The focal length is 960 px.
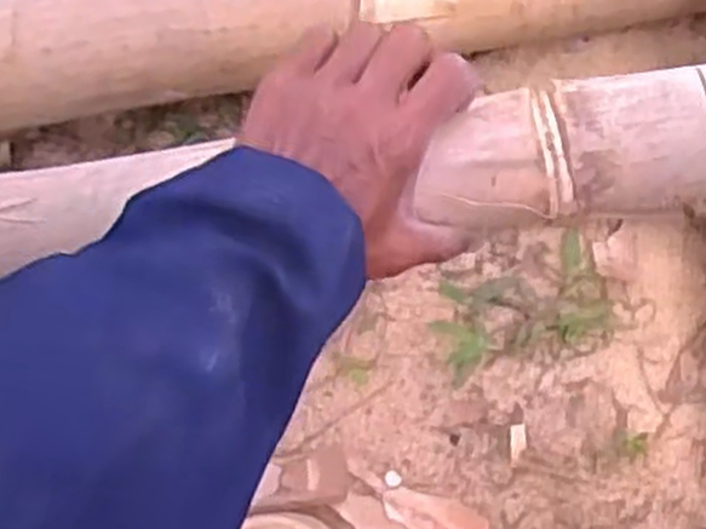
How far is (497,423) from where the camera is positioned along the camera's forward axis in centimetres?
62.5

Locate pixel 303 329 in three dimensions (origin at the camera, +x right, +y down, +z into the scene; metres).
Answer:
(-0.020, 0.027, 0.422)

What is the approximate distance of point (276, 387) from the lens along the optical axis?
0.423 m

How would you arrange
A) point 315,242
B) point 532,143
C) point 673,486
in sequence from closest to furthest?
point 315,242 → point 532,143 → point 673,486

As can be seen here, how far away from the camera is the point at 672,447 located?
60.3cm

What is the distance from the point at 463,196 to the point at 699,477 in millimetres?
275

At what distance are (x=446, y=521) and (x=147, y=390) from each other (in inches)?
12.93

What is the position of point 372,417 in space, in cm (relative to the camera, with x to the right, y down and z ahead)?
(1.5, 9.9, 64.3)

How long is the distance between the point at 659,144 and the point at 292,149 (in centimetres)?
17.3

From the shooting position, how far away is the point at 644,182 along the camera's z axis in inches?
17.83

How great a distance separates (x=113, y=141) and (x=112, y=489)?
42.4cm

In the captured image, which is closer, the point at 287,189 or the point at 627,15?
the point at 287,189

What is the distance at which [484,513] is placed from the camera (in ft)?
2.031

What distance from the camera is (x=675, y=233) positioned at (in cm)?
62.5

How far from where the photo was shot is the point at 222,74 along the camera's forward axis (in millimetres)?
613

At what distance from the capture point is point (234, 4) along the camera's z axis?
59.9cm

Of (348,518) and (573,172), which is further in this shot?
(348,518)

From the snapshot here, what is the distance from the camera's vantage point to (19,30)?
60.4 cm

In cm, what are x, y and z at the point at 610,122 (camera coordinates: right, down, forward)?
(12.3, -6.8, 44.5)

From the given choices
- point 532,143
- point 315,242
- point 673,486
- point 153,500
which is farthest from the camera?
point 673,486

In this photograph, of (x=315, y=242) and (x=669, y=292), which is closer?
(x=315, y=242)

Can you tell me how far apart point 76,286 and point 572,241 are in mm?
367

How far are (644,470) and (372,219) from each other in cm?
28.6
